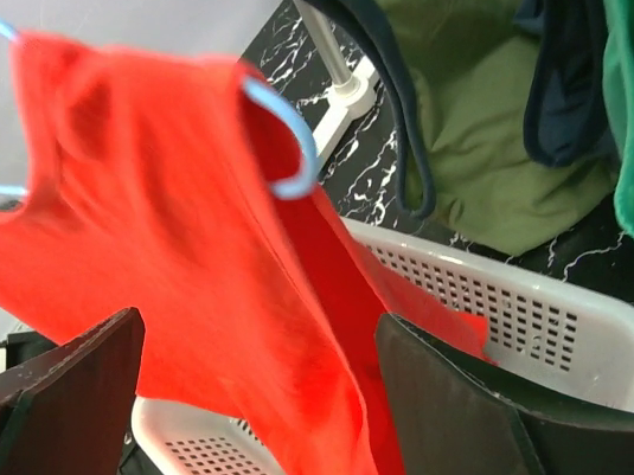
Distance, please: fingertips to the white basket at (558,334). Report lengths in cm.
26.8
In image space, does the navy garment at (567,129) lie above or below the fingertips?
Above.
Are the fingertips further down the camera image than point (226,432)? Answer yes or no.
No.
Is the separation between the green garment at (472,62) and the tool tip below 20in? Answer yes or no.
Yes.
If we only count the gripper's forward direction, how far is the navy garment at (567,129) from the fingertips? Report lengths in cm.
18.9
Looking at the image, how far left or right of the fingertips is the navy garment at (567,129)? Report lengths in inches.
8.4 right
